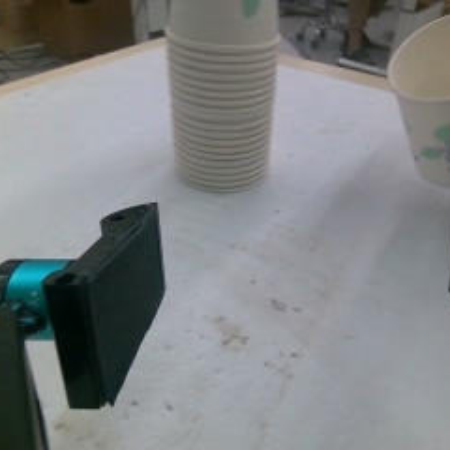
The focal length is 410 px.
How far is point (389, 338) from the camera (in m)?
0.204
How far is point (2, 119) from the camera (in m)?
0.354
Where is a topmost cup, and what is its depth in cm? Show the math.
Position in the image: (225, 23)
Endpoints: (169, 22), (276, 22)
Size in the image = 276 − 169 = 107 px
True size ≈ 6.4 cm
Depth = focal length × true size ÷ size in the image = 410 × 6.4 ÷ 107 = 24.5 cm
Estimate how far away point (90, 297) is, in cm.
6.8
